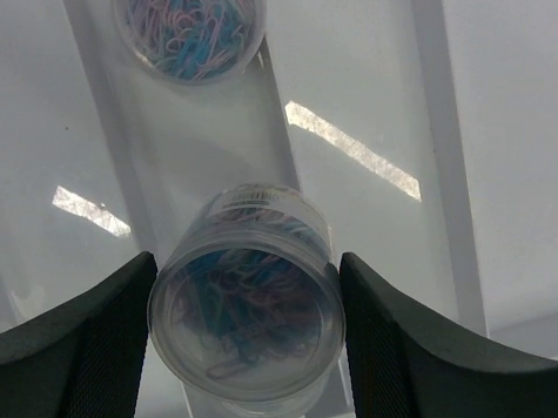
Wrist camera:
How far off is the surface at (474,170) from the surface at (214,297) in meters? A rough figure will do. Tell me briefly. 0.18 metres
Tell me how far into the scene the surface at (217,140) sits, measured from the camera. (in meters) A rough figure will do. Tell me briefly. I'd say 0.24 metres.
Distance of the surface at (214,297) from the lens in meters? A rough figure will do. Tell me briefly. It's roughly 0.14 metres from the lens.
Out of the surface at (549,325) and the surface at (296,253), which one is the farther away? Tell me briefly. Probably the surface at (549,325).
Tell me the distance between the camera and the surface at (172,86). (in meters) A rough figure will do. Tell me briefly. Around 0.23 metres.
